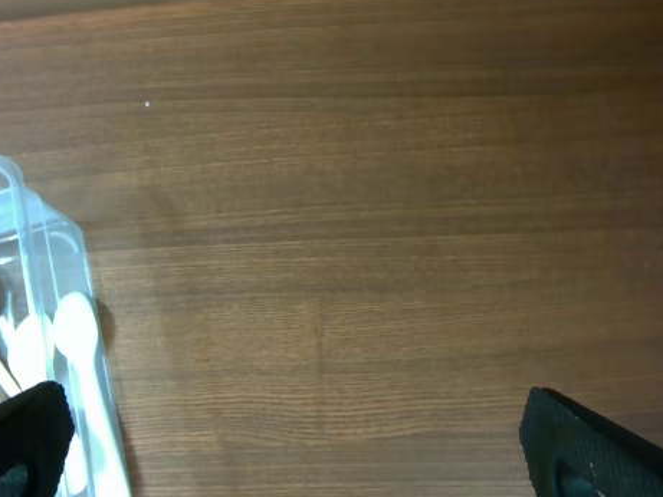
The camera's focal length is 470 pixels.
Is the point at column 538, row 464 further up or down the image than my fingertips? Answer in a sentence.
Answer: The point at column 538, row 464 is further down in the image.
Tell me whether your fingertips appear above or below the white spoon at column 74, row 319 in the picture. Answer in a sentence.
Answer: The fingertips appear below the white spoon at column 74, row 319 in the picture.
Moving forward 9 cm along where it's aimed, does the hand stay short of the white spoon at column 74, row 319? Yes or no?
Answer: yes
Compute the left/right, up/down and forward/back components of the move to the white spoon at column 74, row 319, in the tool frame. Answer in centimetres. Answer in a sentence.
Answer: Go 16.9 cm left, 13.3 cm down and 22.2 cm forward.
